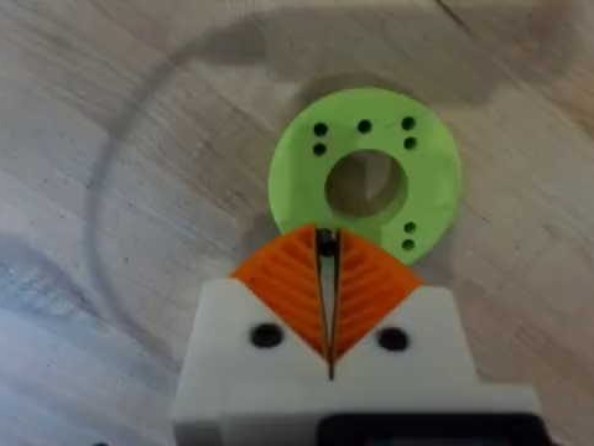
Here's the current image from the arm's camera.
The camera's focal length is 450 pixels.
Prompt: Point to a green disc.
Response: (415, 161)

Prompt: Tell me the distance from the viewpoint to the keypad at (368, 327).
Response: Not in frame.

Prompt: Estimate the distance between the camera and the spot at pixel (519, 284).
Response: 240 mm.

